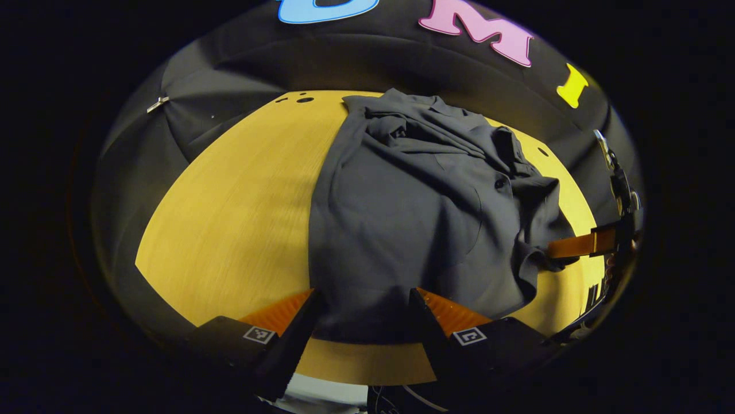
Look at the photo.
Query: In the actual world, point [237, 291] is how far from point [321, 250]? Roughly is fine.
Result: Approximately 102 millimetres.
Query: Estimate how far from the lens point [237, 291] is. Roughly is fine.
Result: About 129 millimetres.
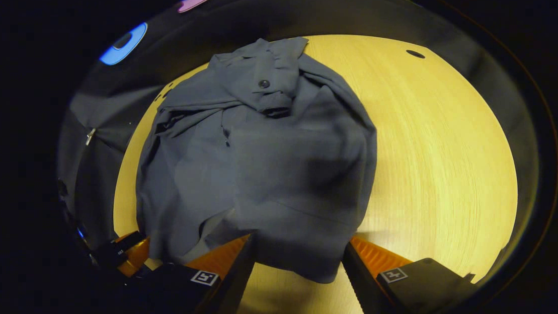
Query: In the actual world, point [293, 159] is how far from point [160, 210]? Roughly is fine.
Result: Approximately 225 millimetres.
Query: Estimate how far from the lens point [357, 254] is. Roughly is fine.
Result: About 86 millimetres.
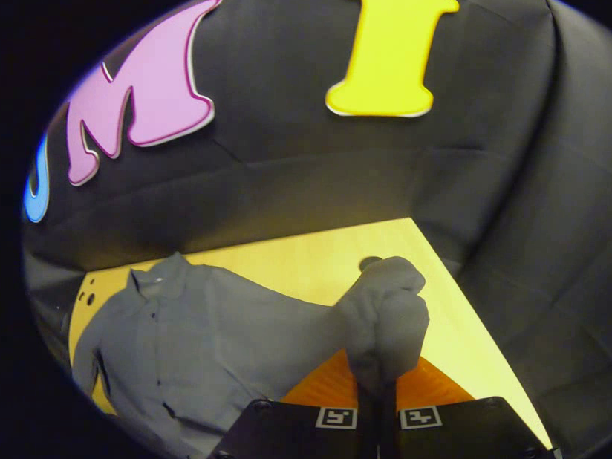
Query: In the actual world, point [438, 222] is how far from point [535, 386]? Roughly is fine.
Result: Approximately 658 millimetres.
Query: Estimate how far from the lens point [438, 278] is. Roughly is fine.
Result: About 365 millimetres.
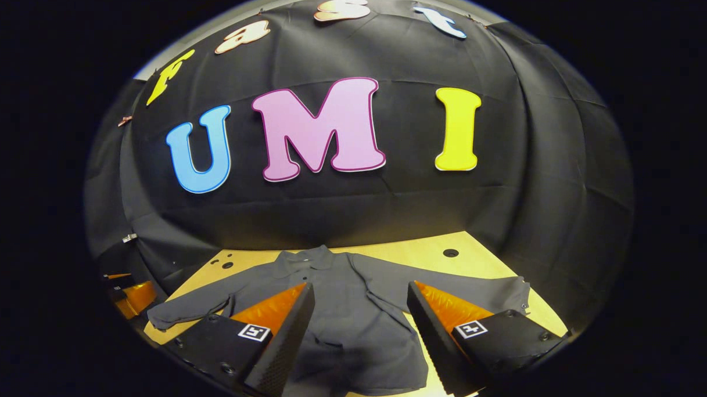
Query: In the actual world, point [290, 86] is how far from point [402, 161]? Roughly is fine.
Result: Approximately 399 millimetres.
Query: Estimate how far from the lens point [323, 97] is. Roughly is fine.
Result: About 422 millimetres.
